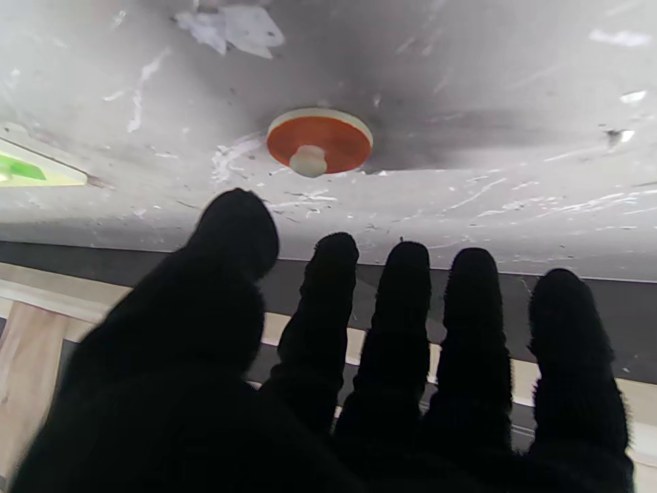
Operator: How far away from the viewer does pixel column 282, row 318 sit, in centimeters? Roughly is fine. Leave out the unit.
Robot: 47
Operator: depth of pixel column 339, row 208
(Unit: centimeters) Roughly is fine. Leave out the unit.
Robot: 24
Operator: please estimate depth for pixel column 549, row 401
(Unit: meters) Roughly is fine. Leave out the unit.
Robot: 0.10
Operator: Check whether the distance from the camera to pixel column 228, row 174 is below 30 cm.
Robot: yes
